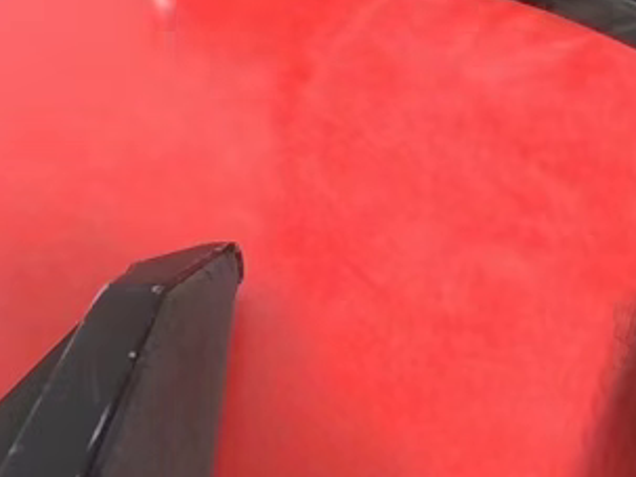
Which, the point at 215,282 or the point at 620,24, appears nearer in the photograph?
the point at 215,282

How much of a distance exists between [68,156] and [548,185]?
72 millimetres

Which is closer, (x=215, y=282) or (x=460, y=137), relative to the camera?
(x=215, y=282)

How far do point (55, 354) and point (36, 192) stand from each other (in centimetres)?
5.5

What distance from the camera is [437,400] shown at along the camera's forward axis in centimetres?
10.3

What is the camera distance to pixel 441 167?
0.412ft

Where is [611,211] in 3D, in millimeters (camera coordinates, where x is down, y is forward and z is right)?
(-4, 119, 44)

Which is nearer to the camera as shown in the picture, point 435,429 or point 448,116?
point 435,429

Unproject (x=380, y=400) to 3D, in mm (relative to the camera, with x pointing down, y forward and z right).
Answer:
(20, 103, 8)

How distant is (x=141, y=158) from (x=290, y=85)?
0.027 metres

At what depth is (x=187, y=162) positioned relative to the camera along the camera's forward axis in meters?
0.127

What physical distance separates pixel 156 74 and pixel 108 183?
24mm

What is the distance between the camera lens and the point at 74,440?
0.065 m

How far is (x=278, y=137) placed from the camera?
130 mm

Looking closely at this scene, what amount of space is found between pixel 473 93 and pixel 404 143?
0.055ft

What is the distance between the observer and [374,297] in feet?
0.369

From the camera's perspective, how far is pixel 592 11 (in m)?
0.147

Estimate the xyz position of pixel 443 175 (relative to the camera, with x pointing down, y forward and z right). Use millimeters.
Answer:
(-10, 125, 19)

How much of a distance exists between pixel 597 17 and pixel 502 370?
76 mm

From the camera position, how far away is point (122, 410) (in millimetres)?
68

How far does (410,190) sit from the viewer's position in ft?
0.404
